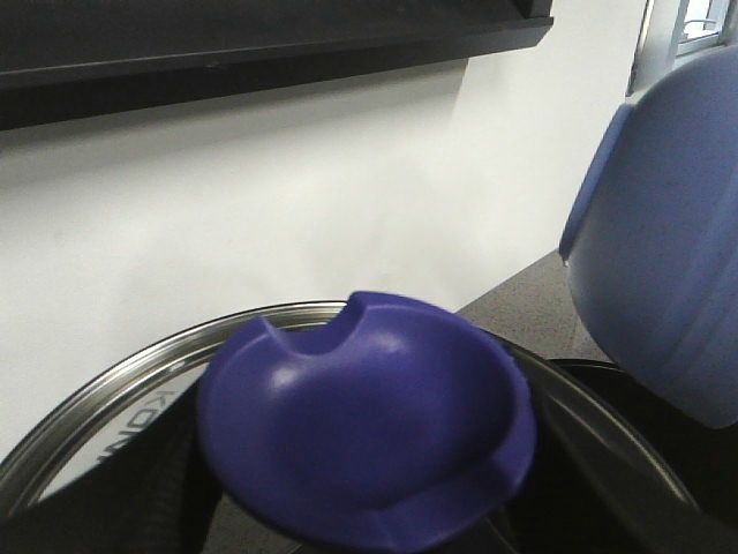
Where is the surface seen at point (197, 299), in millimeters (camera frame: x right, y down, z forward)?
(-119, 31, 394)

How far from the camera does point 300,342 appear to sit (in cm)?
11.6

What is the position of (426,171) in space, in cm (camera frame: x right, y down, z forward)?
(5.3, -7.7, 53.1)

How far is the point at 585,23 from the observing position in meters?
0.65

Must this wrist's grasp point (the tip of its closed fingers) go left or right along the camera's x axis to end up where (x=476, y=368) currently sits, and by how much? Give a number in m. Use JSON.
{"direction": "right", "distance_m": 0.021}

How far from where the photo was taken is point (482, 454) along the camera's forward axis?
0.10 meters

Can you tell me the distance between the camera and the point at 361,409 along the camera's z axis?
0.11m

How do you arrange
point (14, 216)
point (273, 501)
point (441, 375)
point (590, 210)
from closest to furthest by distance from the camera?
point (273, 501)
point (441, 375)
point (590, 210)
point (14, 216)

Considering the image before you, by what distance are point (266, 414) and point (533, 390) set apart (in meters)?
0.05

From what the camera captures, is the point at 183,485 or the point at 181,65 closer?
the point at 183,485

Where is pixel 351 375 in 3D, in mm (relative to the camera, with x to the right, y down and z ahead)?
(-4, 24, 110)

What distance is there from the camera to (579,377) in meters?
0.34

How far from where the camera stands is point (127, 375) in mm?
168

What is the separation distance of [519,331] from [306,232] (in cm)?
30.3

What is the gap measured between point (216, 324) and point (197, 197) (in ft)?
0.65

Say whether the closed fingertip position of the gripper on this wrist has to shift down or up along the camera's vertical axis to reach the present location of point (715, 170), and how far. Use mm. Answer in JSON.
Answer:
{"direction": "up", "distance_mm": 61}

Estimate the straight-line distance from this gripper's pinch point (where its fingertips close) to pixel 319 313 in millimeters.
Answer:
81

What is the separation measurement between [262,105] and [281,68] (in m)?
0.08

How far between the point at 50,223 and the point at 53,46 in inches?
4.38

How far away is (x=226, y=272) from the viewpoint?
404 mm

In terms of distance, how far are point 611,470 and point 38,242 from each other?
308mm

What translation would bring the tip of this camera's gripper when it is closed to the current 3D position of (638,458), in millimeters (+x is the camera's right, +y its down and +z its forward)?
(72, 22, 37)

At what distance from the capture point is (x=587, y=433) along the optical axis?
9.7 cm

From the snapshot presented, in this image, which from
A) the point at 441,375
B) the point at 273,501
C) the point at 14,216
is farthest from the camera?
the point at 14,216

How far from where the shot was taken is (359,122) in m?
0.45
